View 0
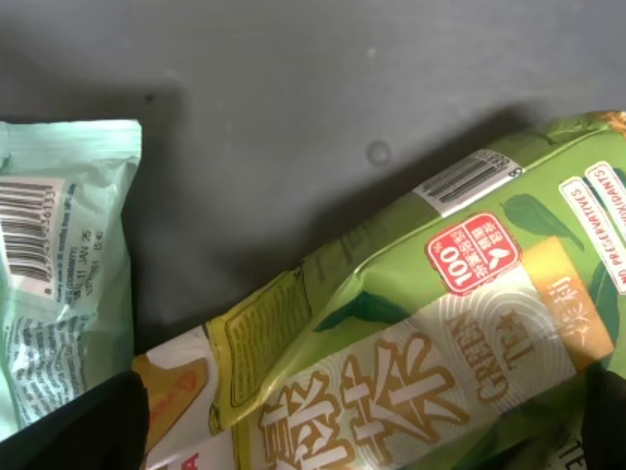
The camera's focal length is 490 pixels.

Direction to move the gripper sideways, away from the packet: left.
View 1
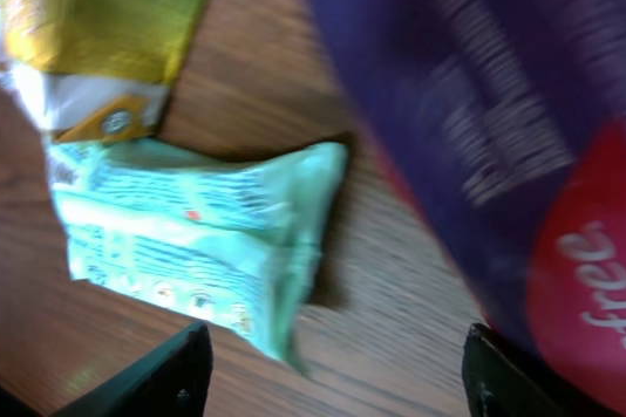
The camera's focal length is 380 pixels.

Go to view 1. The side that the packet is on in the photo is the left.
